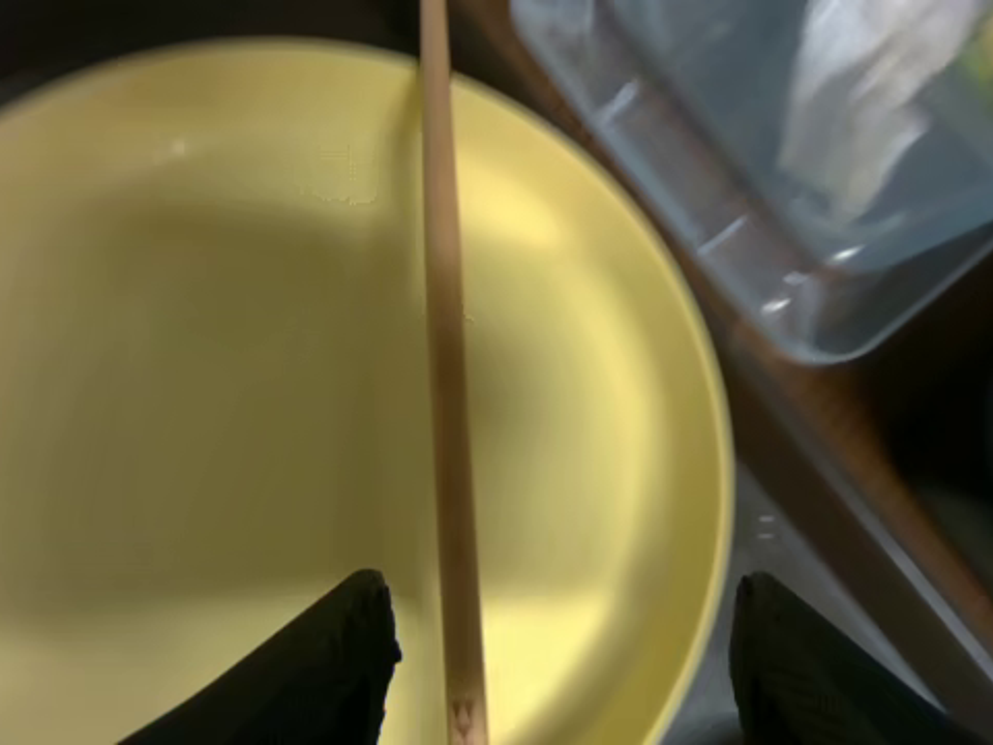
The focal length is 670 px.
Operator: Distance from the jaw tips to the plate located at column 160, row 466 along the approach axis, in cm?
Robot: approximately 5.3 centimetres
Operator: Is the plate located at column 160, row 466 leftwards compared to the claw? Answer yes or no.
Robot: yes
